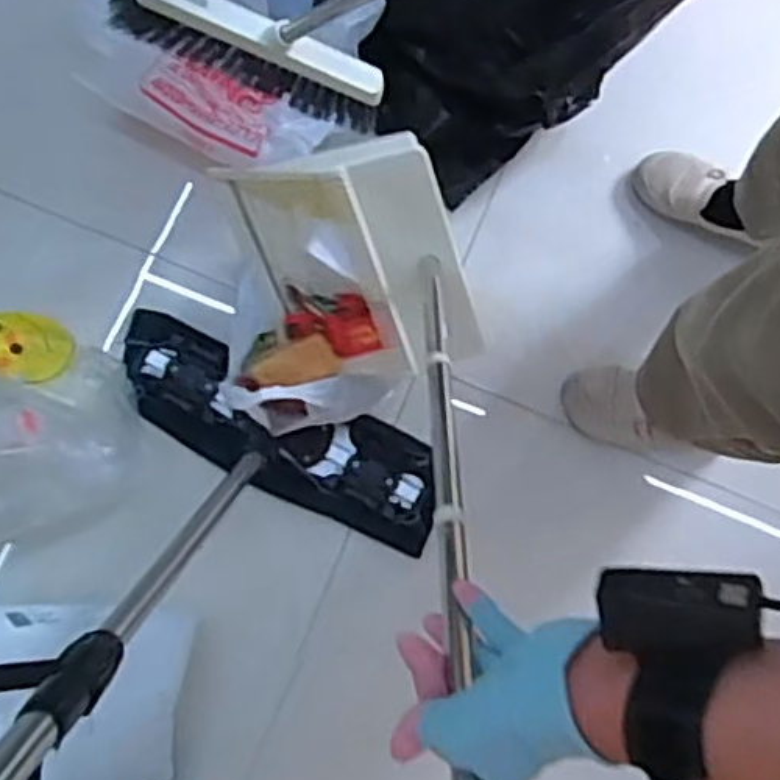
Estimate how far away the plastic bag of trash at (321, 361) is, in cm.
110.8
